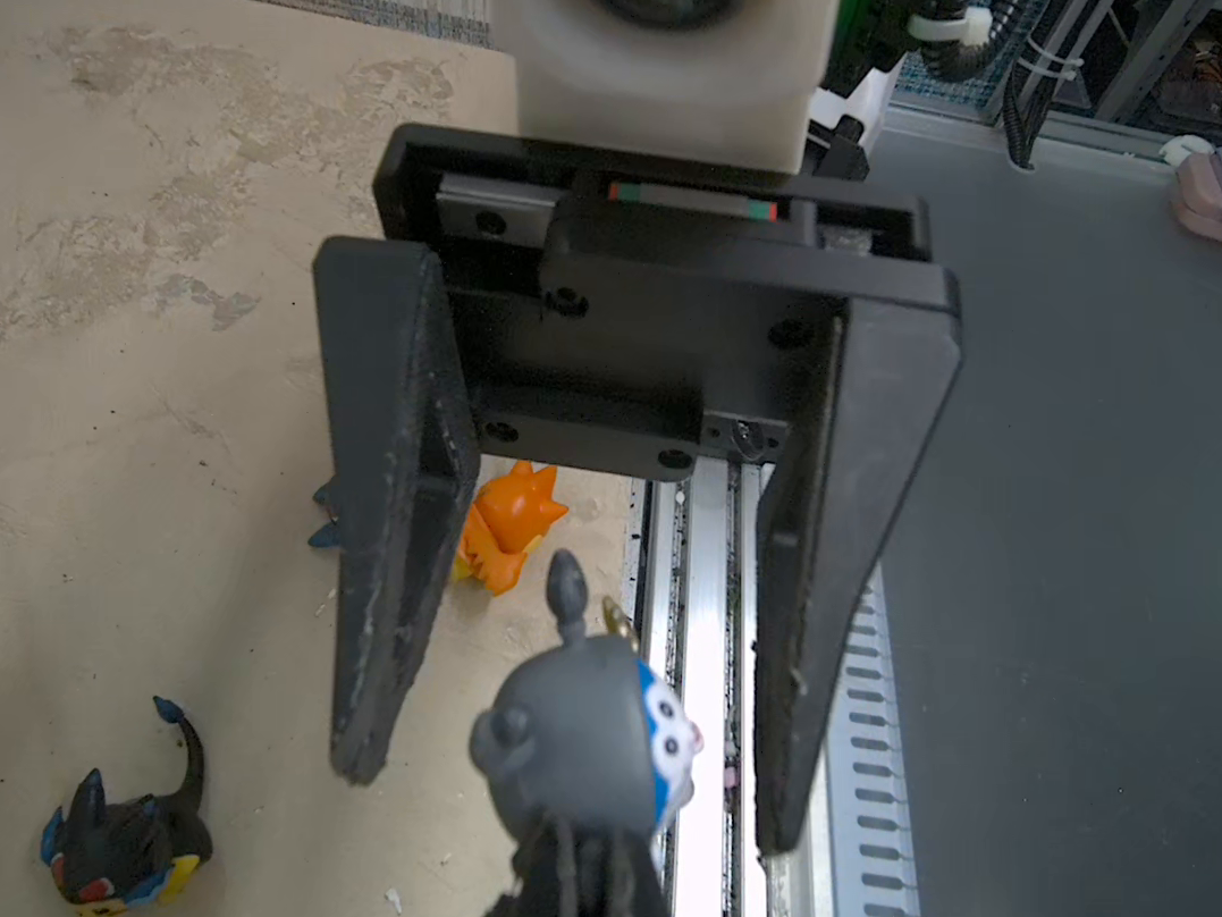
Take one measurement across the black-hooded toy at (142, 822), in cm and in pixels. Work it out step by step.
True span ~ 7.2 cm
Edge pixels: (70, 905), (203, 753)
Span in pixels = sqrt((203 - 70)**2 + (905 - 753)**2) = 202 px
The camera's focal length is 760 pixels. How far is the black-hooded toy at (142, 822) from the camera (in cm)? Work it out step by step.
Depth = focal length * true span / span in pixels = 760 * 7.2 / 202 = 27.1 cm
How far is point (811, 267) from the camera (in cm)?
12.7
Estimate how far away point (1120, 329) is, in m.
0.560
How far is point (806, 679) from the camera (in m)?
0.112
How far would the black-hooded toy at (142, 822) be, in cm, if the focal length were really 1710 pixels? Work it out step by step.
Depth = focal length * true span / span in pixels = 1710 * 7.2 / 202 = 61.0 cm
